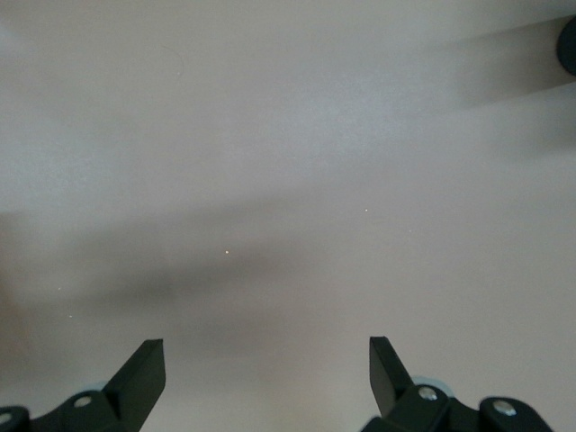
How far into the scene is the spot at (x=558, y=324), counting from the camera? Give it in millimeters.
Around 597 millimeters.
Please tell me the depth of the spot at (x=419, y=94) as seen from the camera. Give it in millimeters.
Around 543 millimeters.
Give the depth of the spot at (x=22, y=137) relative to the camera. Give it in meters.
Around 0.576 meters.
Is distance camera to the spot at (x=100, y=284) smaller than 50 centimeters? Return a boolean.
False
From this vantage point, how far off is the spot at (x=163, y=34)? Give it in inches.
Around 21.4 inches.
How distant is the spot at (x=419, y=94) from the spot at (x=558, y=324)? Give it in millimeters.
Around 463 millimeters.
